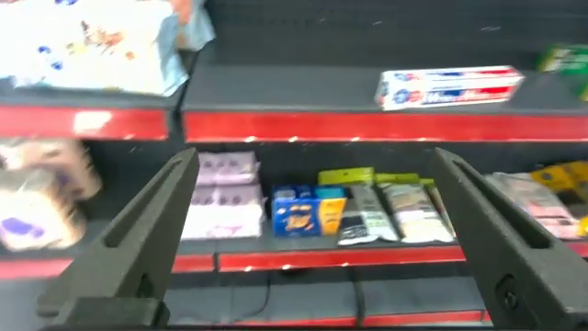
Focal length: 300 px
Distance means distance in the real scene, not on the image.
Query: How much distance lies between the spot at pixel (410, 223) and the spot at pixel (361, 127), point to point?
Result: 0.433m
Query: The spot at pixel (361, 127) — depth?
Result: 0.441m
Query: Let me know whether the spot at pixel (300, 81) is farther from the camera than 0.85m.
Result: No
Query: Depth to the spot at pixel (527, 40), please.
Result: 0.664m
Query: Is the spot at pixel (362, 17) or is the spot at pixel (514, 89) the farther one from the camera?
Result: The spot at pixel (362, 17)
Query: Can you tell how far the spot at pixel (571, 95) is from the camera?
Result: 0.509m
